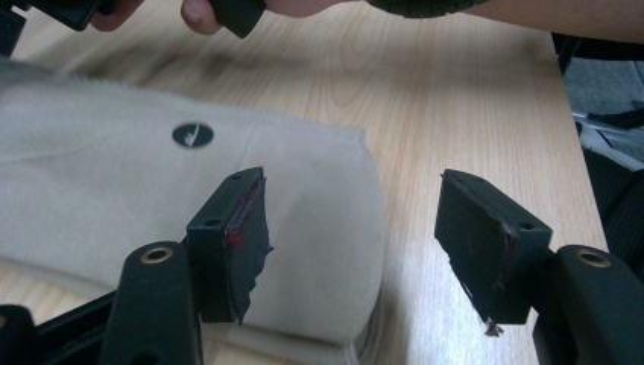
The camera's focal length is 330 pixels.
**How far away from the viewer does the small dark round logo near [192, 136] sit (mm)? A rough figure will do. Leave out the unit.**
165

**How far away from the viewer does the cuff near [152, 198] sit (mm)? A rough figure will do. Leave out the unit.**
145

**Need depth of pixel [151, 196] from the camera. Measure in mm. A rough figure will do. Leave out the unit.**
145

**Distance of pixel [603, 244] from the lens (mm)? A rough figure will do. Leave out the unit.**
136

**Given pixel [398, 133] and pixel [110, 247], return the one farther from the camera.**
pixel [398, 133]

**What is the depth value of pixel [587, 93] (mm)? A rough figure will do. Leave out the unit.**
1118

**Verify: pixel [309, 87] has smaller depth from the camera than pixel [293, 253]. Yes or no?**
no

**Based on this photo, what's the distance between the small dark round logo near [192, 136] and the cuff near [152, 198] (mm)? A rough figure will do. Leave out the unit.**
37

